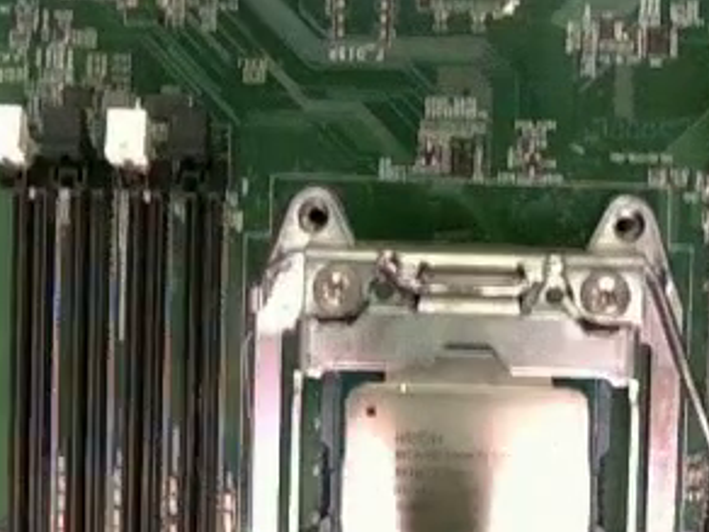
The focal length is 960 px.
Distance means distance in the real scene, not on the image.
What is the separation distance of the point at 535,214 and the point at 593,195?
1.1cm

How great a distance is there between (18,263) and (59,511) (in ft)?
0.15

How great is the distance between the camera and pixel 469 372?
0.17 meters

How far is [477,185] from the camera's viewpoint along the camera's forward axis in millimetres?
171

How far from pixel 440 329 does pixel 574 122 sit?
4.4 cm

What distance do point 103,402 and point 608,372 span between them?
89mm

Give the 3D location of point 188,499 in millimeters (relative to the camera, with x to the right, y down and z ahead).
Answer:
(-30, 42, 176)

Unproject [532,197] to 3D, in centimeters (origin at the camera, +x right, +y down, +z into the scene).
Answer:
(3.2, -1.2, 17.0)

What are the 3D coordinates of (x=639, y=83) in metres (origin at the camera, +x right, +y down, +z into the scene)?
(0.051, -0.033, 0.168)

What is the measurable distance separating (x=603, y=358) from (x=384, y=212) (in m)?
0.05

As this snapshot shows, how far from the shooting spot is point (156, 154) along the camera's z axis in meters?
0.16

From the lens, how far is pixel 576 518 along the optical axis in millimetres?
166

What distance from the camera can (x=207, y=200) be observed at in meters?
0.17

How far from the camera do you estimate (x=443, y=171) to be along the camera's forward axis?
17.1cm

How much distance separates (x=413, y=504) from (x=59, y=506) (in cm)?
6.4

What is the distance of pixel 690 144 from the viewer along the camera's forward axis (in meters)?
0.17

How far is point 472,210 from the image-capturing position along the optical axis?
17.1 centimetres

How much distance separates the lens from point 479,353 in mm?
166
